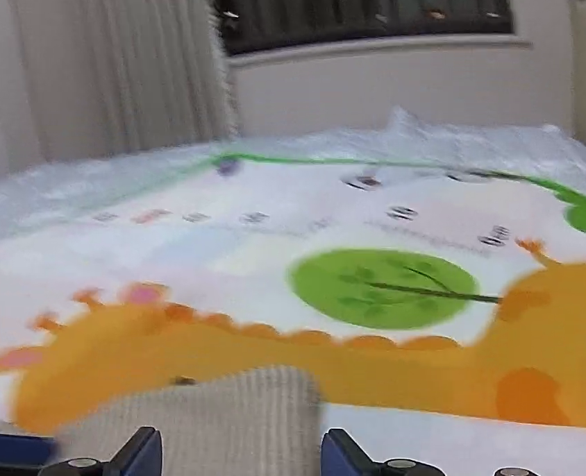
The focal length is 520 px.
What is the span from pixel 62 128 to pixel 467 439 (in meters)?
2.30

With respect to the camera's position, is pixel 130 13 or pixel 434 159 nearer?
pixel 434 159

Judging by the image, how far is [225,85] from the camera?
2223 millimetres

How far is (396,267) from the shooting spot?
458 millimetres

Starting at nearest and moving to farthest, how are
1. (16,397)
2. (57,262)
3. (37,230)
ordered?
(16,397)
(57,262)
(37,230)

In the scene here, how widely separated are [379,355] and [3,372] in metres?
0.30

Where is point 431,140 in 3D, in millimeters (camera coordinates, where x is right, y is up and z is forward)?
(281, 202, 1017)

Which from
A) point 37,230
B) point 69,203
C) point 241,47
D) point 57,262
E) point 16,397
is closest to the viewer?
point 16,397

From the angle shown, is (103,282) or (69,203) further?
(69,203)

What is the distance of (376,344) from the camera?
343 mm

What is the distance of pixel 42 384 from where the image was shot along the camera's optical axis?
1.105 feet

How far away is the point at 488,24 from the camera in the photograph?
6.279 feet

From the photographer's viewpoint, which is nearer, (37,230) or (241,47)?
(37,230)

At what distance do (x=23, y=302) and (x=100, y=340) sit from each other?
17.4 centimetres

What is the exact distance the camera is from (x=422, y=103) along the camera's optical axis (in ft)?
6.73

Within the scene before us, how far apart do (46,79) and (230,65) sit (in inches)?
32.60

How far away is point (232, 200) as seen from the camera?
752mm

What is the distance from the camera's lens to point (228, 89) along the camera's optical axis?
7.349 ft

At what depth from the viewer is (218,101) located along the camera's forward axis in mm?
2237

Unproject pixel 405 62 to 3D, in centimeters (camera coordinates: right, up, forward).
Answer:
(47.0, 73.0, 202.7)

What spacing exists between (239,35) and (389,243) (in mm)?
2089

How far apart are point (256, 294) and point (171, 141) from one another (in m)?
2.04

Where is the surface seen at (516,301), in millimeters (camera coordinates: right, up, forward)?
(173, -43, 371)
